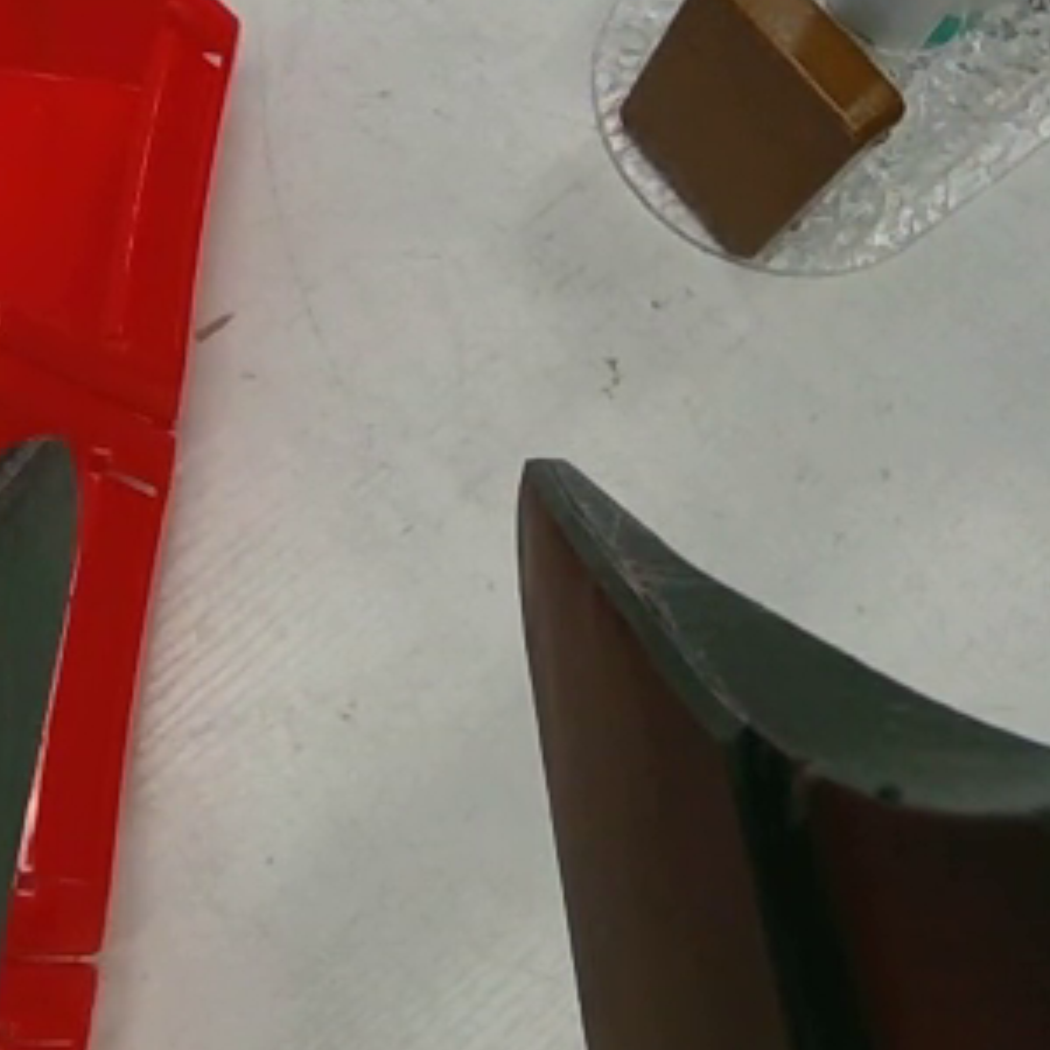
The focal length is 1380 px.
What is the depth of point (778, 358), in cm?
39.7
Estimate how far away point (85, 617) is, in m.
0.309
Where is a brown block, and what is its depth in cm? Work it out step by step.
Position in the image: (757, 96)
Opposite edges: (675, 21), (829, 184)
Span in pixels = sqrt((829 - 675)**2 + (184 - 21)**2) = 224 px
Actual span ~ 5.8 cm
Distance from the camera = focal length * actual span / span in pixels = 1380 * 5.8 / 224 = 35.7 cm
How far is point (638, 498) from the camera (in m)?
0.378
